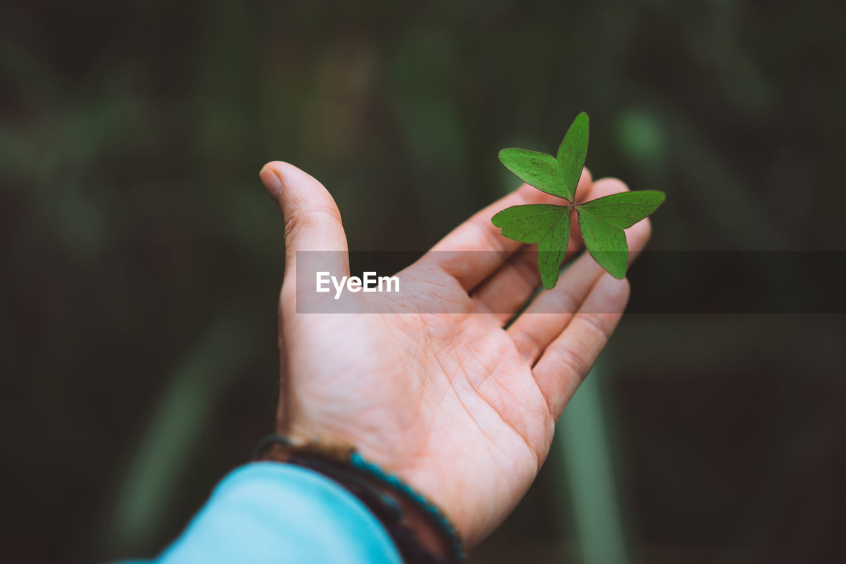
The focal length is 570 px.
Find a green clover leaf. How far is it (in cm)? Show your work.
Location: (556, 219)
Opposite edges: (501, 151), (628, 254)
Span in pixels = sqrt((628 - 501)**2 + (254 - 151)**2) = 164 px
Physical span ~ 5.5 cm
Depth = focal length * physical span / span in pixels = 570 * 5.5 / 164 = 19.1 cm
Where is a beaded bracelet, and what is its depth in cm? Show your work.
Location: (369, 493)
Opposite edges: (271, 435), (464, 554)
Span in pixels = sqrt((464 - 271)**2 + (554 - 435)**2) = 227 px
Physical span ~ 6.3 cm
Depth = focal length * physical span / span in pixels = 570 * 6.3 / 227 = 15.8 cm
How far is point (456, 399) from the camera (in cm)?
19.1
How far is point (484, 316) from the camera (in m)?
0.23
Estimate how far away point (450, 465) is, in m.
0.17
